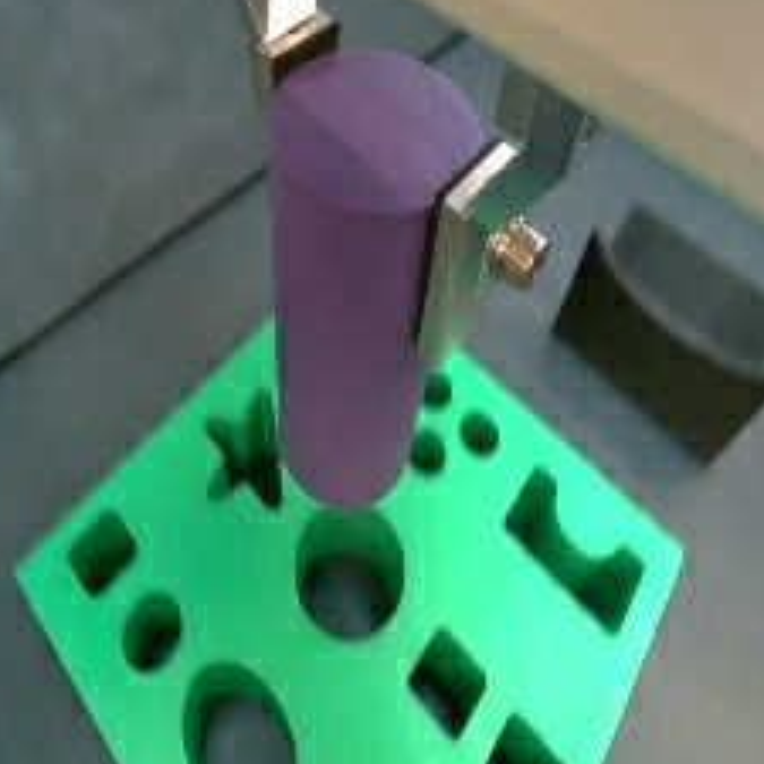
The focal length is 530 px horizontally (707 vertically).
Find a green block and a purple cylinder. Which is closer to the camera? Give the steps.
Green block: at (528, 592), depth ≈ 24.9 cm
Purple cylinder: at (361, 144), depth ≈ 11.7 cm
Compare the depths: 11.7 < 24.9
Closer: purple cylinder
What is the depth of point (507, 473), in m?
0.28
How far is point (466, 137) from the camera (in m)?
0.12
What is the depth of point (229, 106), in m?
0.43
